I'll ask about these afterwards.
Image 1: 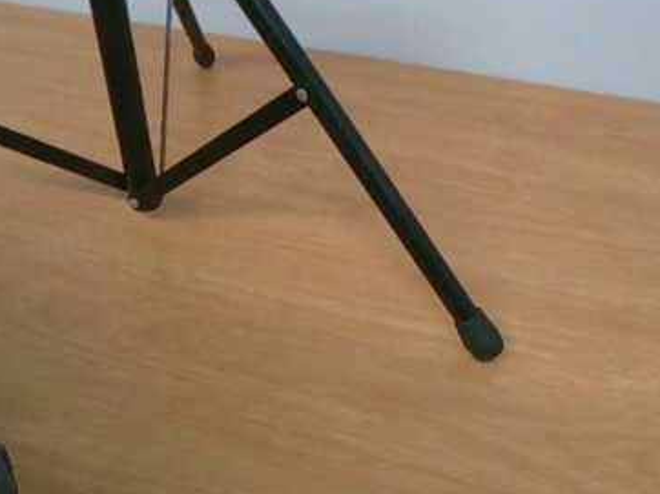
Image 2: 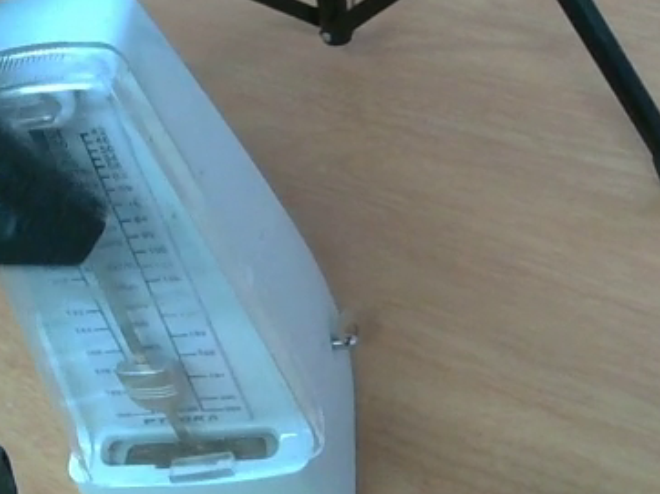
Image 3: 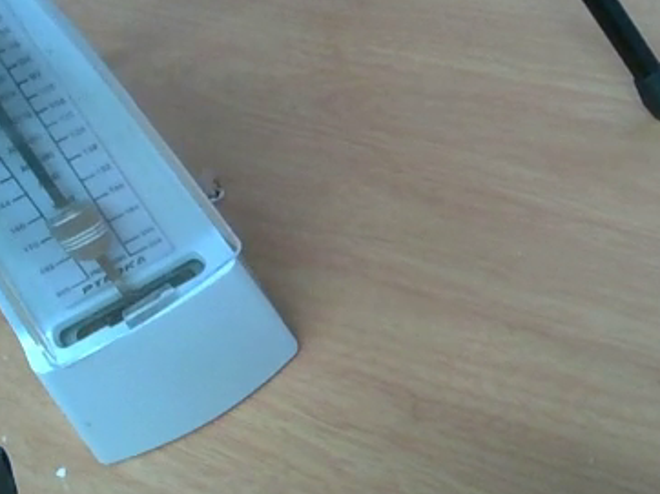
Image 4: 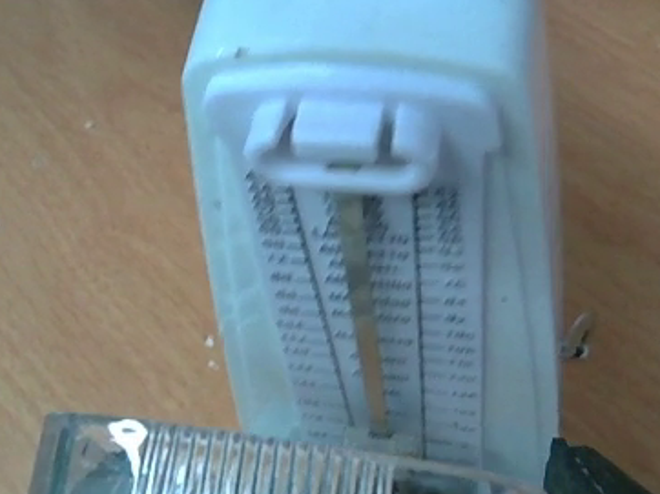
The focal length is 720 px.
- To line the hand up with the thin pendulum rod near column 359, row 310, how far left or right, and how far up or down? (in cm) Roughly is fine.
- 0 cm to the right, then 2 cm up.
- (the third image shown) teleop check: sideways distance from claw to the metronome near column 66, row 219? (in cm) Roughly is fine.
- 8 cm to the left.
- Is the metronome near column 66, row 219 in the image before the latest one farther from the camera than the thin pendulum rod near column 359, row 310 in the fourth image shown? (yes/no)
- Yes.
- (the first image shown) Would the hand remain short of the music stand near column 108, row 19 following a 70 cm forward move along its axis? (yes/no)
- No.
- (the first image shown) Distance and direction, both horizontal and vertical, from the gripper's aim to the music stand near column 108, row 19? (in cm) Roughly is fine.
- 12 cm to the left, then 1 cm up.
